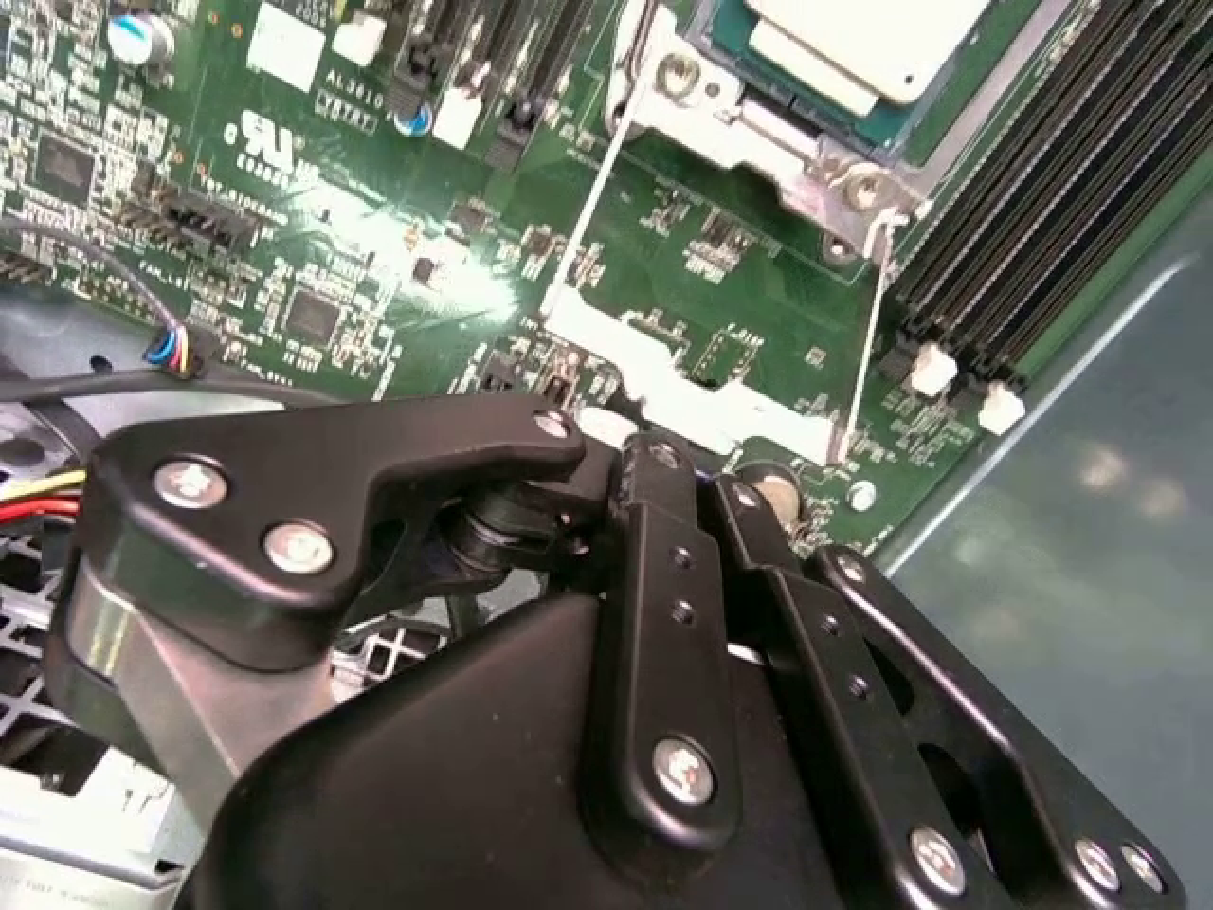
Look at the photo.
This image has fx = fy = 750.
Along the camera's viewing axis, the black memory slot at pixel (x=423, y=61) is 13.7 centimetres out.
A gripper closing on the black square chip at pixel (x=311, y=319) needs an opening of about 1.1 centimetres.
